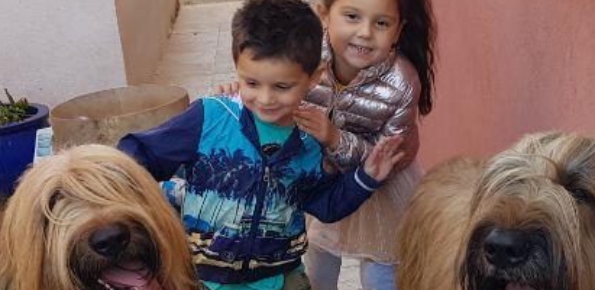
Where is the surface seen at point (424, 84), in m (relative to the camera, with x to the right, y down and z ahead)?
(0.42, -0.20, 3.30)

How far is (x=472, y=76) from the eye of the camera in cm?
428

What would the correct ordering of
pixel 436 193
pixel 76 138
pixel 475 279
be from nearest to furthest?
1. pixel 475 279
2. pixel 436 193
3. pixel 76 138

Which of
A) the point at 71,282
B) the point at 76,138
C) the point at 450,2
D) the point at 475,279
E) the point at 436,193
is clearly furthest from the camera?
the point at 76,138

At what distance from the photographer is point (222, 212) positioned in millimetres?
2978

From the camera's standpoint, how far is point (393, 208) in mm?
3556

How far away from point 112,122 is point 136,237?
3.29 metres

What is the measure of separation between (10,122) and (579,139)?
549cm

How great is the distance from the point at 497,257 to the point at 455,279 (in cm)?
31

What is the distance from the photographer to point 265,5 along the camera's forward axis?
2845mm

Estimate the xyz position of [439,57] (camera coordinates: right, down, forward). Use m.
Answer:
(0.71, -0.44, 5.05)

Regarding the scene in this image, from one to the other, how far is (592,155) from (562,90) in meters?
1.08

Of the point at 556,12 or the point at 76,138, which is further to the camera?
the point at 76,138

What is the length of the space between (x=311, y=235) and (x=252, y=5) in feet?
3.68

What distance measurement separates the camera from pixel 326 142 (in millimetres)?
2933

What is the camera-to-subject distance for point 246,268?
3064 millimetres

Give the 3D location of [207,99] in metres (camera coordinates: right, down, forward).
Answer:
(-0.26, -0.13, 3.02)

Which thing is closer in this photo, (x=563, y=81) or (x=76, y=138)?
(x=563, y=81)

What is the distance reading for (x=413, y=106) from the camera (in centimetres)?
324

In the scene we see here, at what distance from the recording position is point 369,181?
299 cm

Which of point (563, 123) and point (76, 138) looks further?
point (76, 138)

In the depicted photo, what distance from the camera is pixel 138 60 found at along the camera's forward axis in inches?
363

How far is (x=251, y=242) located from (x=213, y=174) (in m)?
0.24
